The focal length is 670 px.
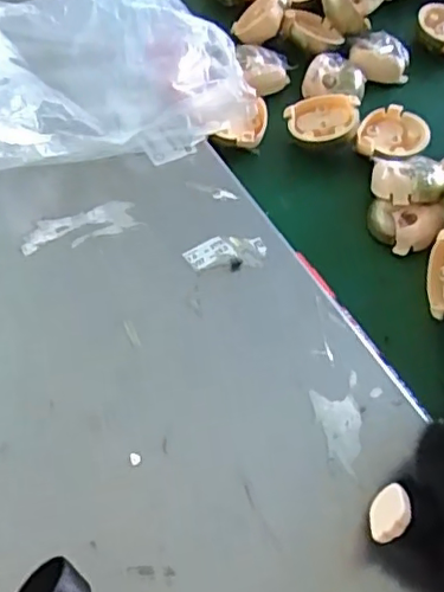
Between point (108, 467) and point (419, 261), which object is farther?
point (419, 261)

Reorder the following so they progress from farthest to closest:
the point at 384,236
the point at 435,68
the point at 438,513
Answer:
the point at 435,68 → the point at 384,236 → the point at 438,513

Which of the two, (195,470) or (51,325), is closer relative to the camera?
(195,470)

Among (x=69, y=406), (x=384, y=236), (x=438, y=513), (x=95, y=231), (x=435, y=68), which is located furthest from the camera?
(x=435, y=68)

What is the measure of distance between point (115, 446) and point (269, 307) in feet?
0.362

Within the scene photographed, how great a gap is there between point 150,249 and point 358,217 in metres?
0.148

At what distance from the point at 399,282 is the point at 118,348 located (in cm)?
18.4

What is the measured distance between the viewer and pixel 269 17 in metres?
0.500

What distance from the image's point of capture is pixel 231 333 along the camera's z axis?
1.150ft

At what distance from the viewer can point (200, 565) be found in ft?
0.943

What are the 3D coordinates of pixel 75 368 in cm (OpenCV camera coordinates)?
(-7.4, 3.6, 33.7)

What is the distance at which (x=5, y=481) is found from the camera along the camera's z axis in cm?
30.2

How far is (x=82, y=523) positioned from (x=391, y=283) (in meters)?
0.235

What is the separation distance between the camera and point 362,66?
0.505 m

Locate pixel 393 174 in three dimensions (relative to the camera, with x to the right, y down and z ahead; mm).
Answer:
(108, -77, 419)

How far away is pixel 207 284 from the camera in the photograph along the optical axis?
0.372 metres

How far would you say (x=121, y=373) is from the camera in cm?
33.8

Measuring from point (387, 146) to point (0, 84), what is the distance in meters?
0.255

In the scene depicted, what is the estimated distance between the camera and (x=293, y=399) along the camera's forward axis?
330 millimetres

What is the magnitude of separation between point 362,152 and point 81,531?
307mm

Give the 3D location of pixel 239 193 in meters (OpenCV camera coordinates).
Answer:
(0.011, -0.064, 0.412)

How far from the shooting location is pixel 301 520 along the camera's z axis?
0.986ft

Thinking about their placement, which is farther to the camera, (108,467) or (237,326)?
(237,326)
